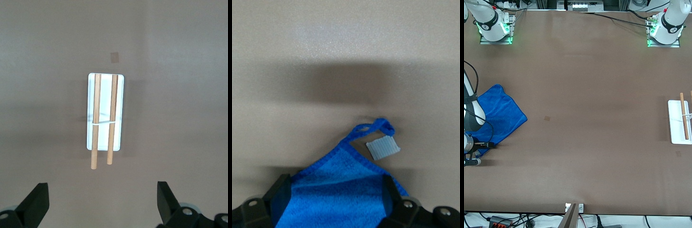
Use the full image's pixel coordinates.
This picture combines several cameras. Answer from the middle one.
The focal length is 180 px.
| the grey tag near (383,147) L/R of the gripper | Right. |
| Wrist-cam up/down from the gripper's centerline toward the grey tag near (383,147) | Up. |
